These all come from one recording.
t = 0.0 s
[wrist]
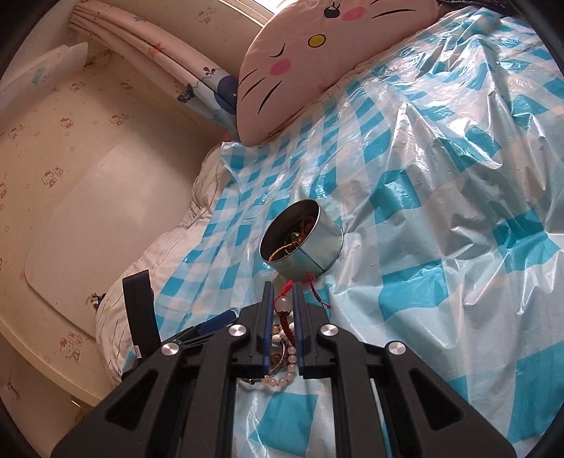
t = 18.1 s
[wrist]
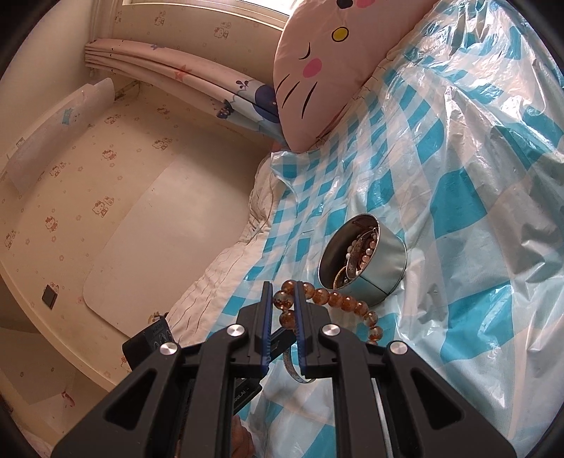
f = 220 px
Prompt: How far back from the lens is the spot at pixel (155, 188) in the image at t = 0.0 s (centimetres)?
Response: 91.6

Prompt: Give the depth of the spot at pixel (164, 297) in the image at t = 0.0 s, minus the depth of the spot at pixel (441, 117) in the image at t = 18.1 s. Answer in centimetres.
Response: 26.6

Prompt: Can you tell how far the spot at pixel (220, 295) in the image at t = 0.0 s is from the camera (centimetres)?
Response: 39.2

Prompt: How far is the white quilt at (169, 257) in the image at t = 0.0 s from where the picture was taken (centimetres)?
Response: 56.8

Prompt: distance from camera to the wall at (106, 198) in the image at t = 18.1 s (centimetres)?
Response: 81.0

